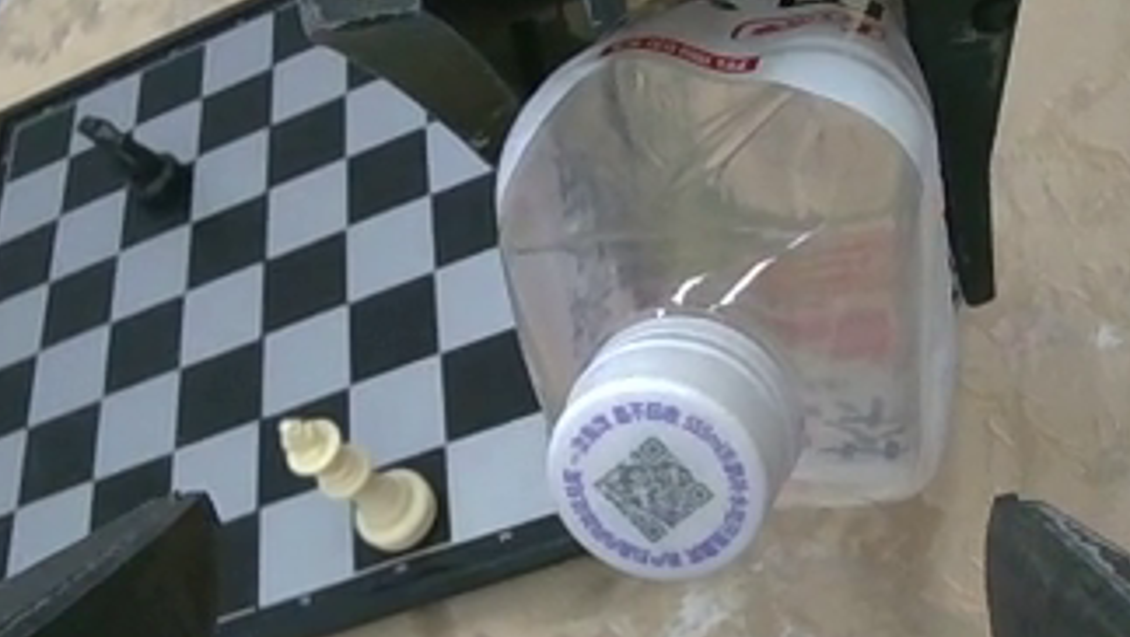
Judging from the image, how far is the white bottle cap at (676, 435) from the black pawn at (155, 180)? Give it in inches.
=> 17.5 in
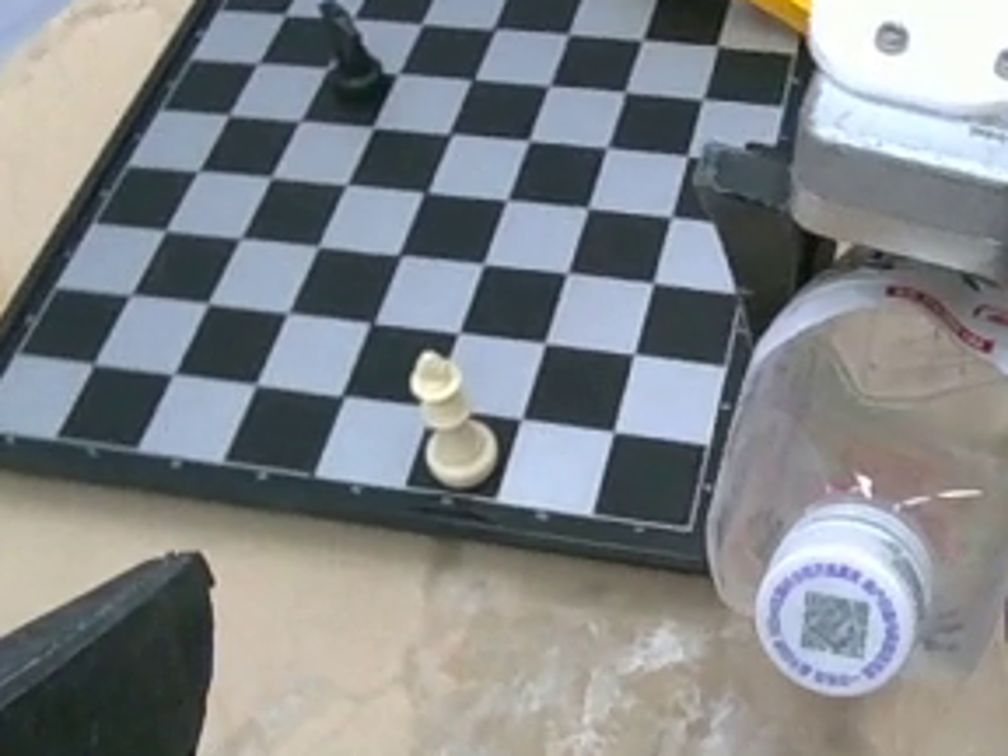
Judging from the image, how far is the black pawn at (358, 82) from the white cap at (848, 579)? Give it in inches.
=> 17.6 in
